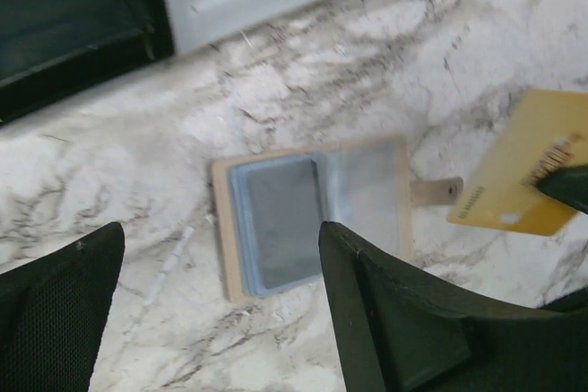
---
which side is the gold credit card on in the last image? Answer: Right.
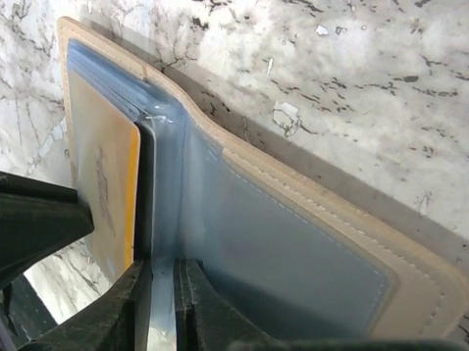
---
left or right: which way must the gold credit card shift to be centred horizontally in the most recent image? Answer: Right.
